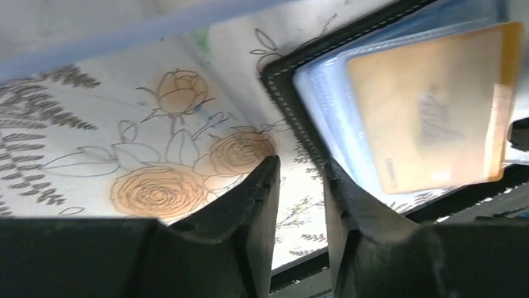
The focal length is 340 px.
fingers to the gold VIP credit card at pixel [432, 86] how far
Give it in cm. Roughly is fine. Reply in plain English.
The gold VIP credit card at pixel [432, 86] sits 6 centimeters from the gripper's fingertips.
